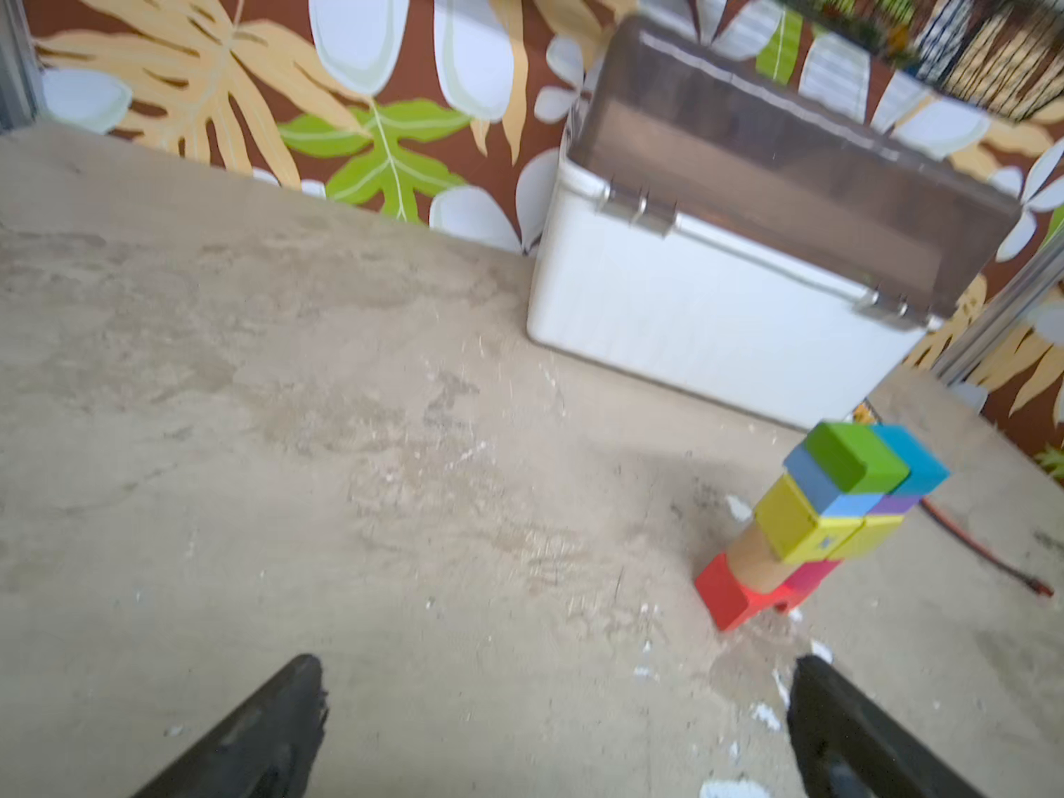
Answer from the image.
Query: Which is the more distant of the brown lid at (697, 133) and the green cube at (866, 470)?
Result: brown lid
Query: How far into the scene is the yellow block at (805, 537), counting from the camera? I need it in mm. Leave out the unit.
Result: 217
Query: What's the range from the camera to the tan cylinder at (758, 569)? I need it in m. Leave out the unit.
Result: 0.242
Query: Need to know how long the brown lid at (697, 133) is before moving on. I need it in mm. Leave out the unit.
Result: 309
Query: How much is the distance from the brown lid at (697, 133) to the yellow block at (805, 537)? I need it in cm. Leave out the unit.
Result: 24.5
